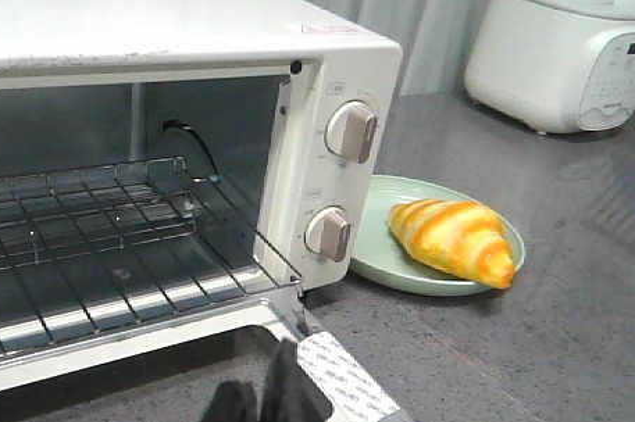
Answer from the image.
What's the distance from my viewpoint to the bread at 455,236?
54.2 cm.
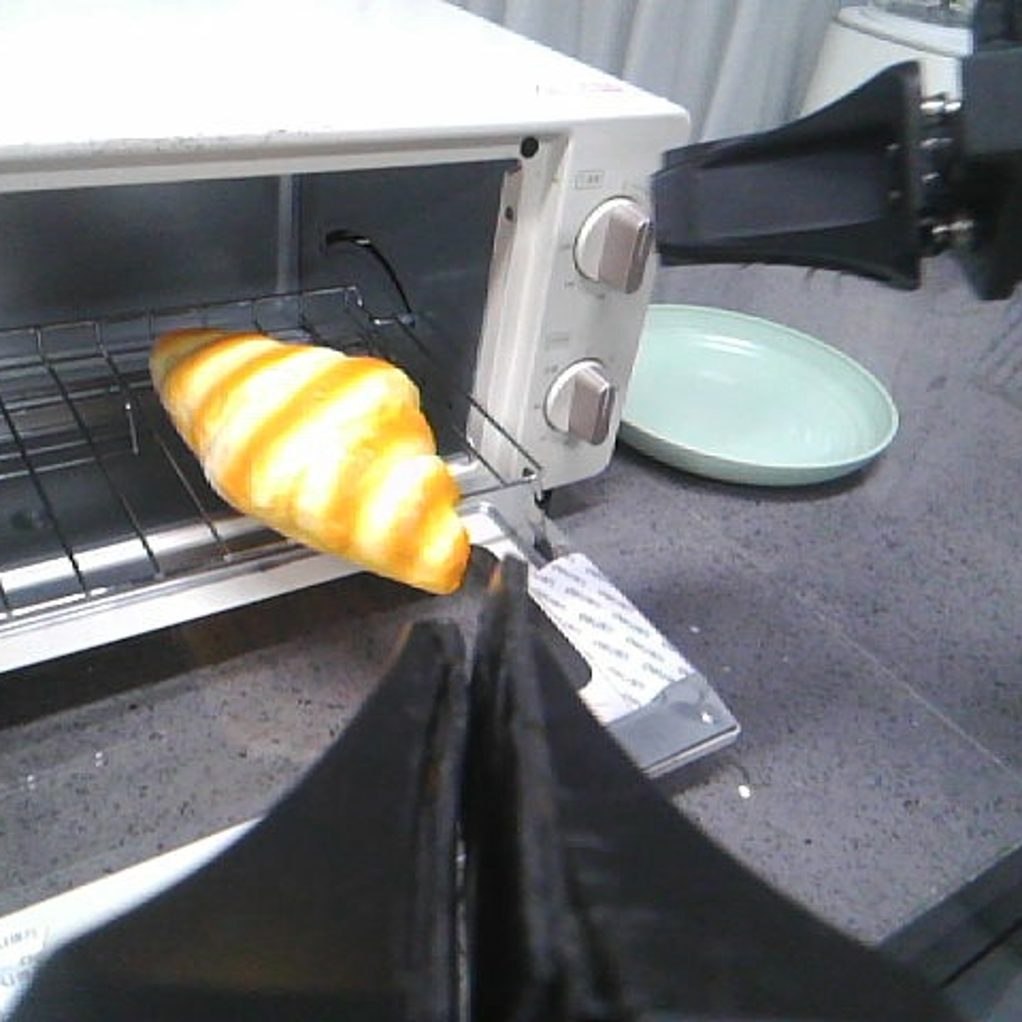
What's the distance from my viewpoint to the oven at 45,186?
30.4 cm.
